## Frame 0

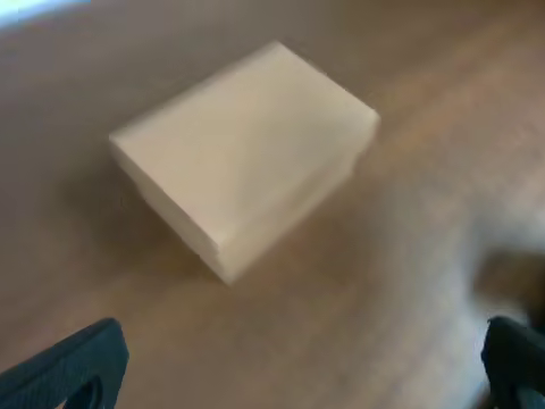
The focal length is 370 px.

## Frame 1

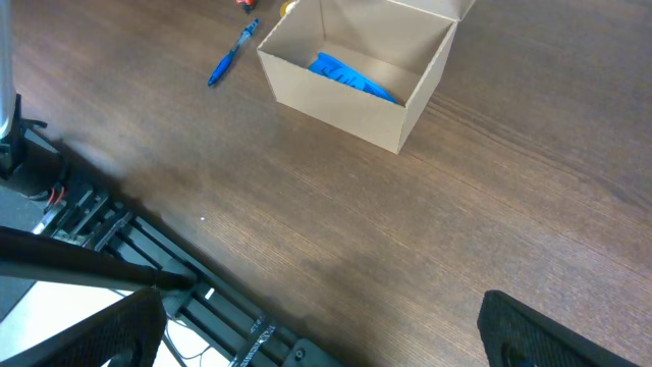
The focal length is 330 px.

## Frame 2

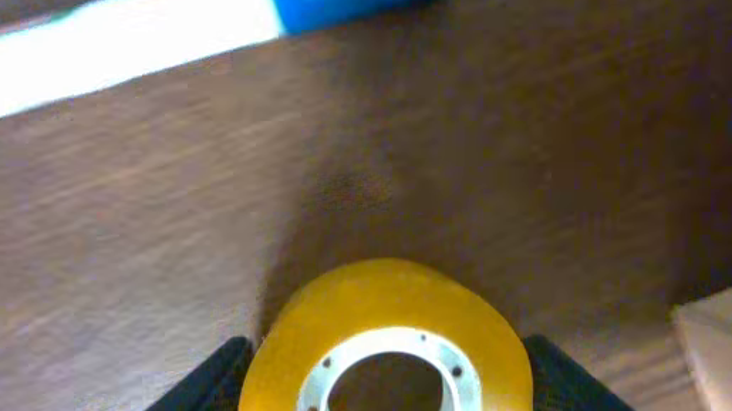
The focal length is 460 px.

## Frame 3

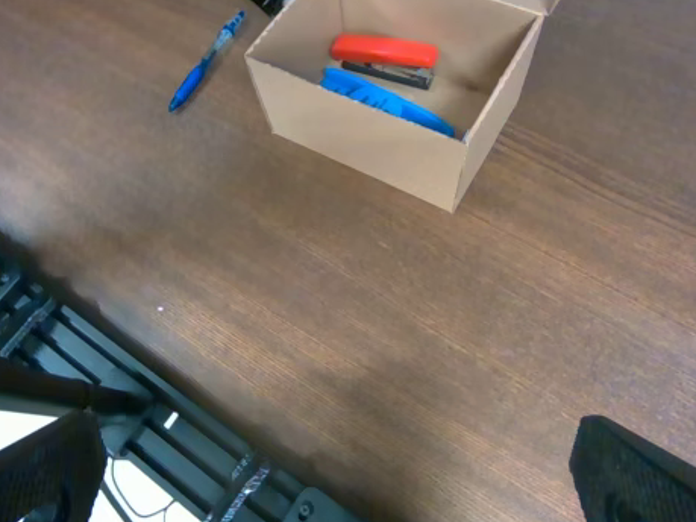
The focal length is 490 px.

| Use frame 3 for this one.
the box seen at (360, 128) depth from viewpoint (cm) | 38.9 |
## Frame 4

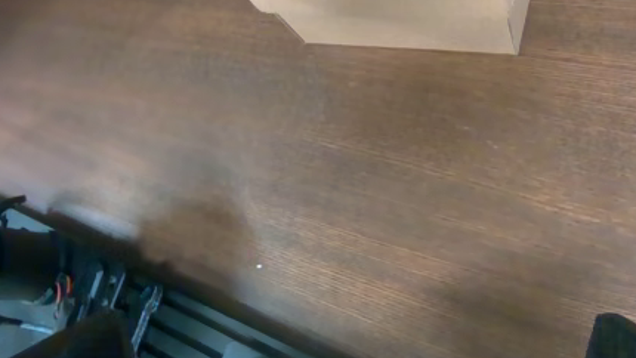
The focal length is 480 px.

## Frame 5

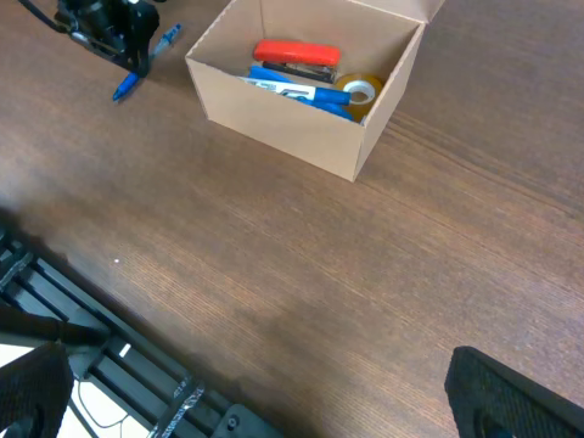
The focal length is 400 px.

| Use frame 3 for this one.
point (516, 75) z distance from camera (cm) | 37.9 |
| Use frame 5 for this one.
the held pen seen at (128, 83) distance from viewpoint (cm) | 48.9 |
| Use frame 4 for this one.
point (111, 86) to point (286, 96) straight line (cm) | 23.8 |
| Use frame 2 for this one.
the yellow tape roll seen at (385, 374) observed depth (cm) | 10.5 |
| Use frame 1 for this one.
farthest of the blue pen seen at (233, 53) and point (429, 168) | blue pen seen at (233, 53) |
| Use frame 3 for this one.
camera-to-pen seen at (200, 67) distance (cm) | 50.9 |
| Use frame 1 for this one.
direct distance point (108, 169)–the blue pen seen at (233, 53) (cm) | 25.5 |
